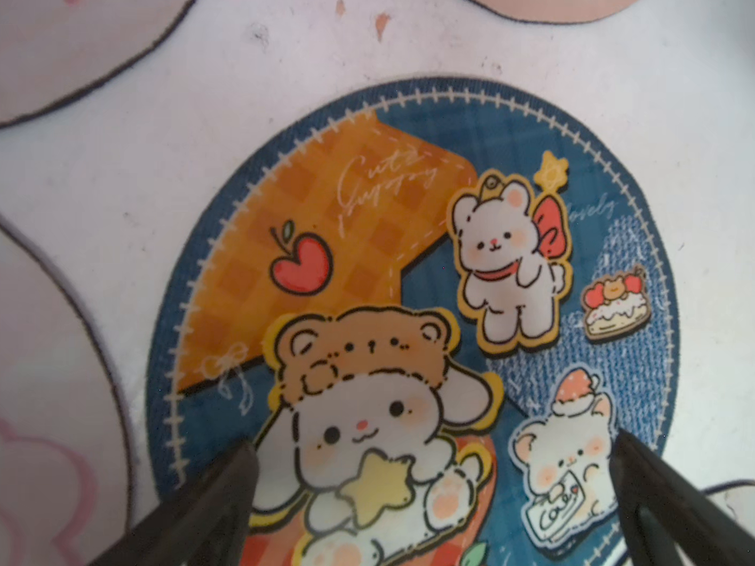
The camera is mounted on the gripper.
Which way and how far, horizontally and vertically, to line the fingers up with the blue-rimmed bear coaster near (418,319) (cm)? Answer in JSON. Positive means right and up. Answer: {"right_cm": -0.3, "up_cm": 2.0}
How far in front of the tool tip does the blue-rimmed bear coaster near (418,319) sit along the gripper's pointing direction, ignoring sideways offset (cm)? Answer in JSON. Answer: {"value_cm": 2.9}
